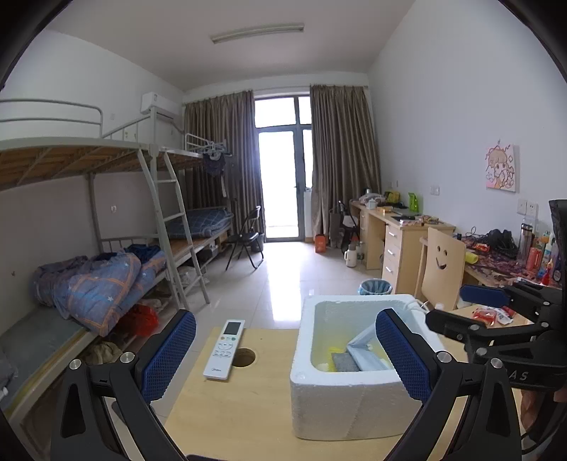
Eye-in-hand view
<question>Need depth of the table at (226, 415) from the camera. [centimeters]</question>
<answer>26.9 cm</answer>
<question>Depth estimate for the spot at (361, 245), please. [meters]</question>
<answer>2.656 m</answer>
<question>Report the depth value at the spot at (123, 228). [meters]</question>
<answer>2.127 m</answer>
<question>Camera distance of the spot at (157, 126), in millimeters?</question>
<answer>2582 mm</answer>
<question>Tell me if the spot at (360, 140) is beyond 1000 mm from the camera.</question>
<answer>Yep</answer>
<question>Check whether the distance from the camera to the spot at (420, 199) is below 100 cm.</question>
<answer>Nope</answer>
